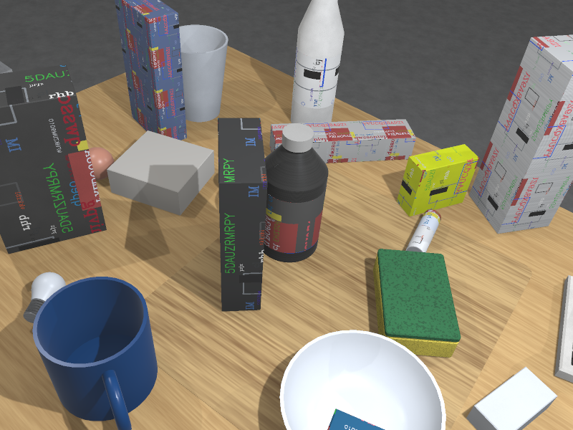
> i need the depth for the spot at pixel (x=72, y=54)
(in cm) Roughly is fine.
That's 263 cm.
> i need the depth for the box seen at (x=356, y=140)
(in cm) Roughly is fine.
That's 71 cm.
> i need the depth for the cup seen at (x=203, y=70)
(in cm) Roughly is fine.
That's 72 cm.
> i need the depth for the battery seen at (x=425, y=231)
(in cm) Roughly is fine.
That's 62 cm.
